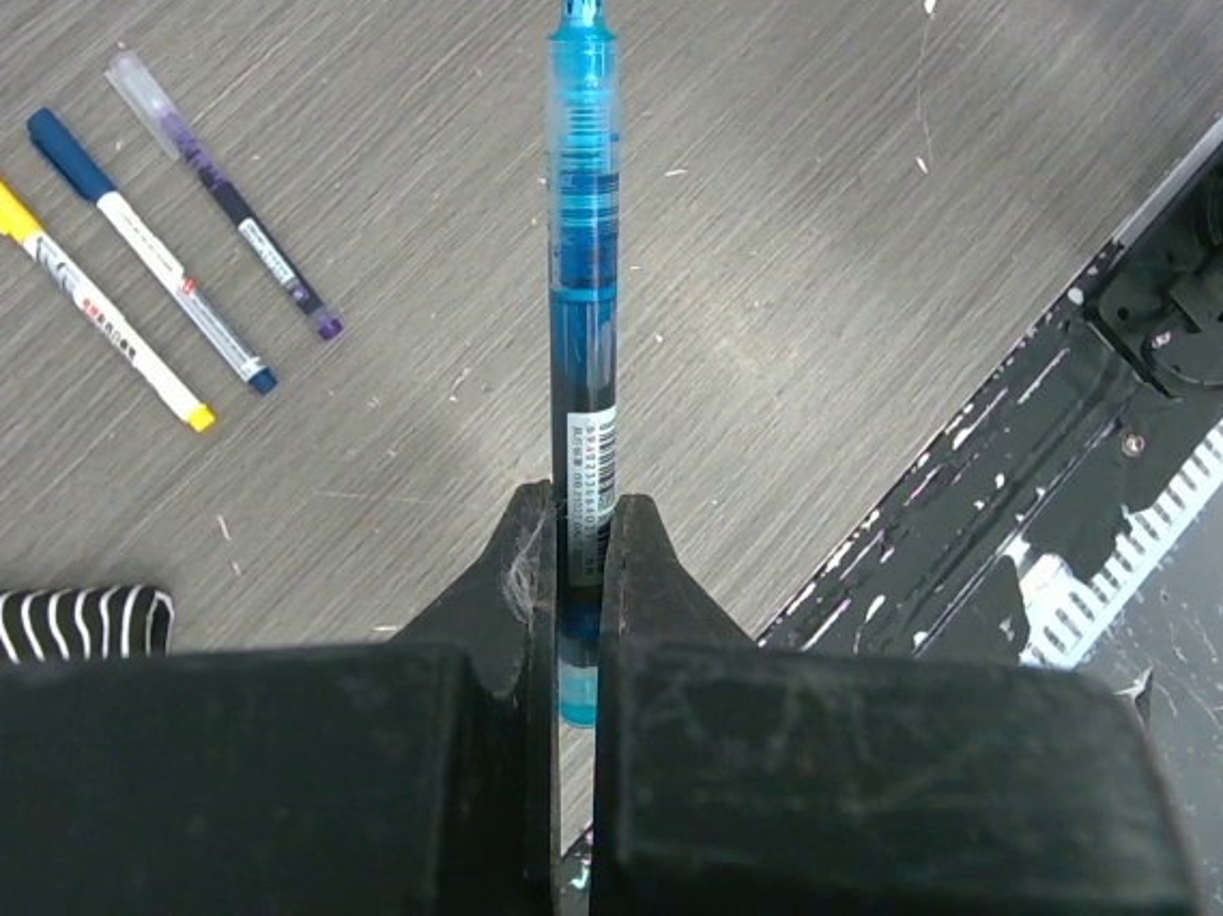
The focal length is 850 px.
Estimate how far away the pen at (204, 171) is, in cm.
33.8
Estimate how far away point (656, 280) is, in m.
0.38
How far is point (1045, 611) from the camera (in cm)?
40.3
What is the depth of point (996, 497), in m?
0.40
